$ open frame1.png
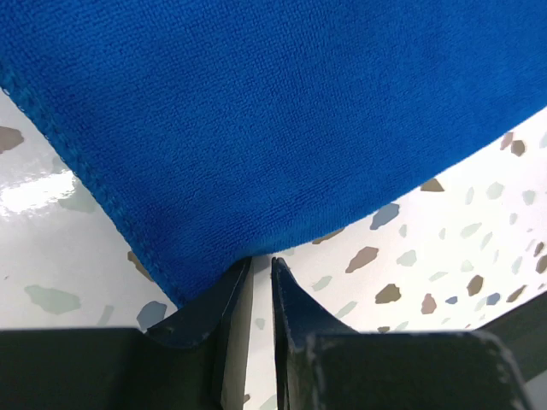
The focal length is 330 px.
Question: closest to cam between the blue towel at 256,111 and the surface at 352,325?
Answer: blue towel at 256,111

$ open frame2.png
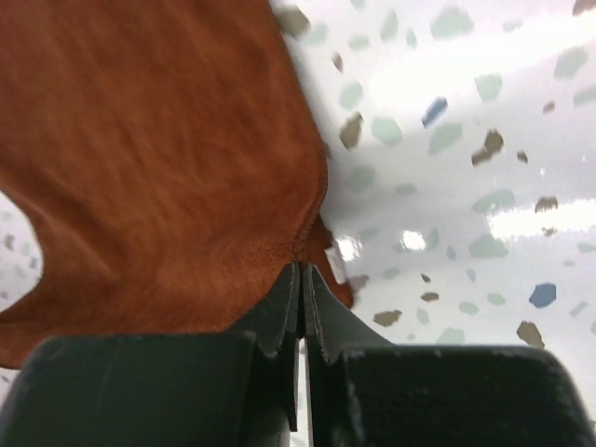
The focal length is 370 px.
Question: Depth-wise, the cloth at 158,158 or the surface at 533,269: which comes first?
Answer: surface at 533,269

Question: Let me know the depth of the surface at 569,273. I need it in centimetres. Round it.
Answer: 19

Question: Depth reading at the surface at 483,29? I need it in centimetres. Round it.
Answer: 18

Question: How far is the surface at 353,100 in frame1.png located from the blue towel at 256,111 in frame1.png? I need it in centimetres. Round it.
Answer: 4

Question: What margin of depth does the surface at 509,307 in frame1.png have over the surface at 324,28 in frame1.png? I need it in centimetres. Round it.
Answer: 14

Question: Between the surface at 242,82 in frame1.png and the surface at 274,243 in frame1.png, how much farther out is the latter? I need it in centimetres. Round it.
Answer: 3

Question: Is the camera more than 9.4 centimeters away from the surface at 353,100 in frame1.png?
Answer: Yes.

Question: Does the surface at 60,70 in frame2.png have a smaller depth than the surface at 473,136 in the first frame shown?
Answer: No.

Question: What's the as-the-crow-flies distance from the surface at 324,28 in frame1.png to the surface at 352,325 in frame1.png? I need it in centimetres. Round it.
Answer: 16

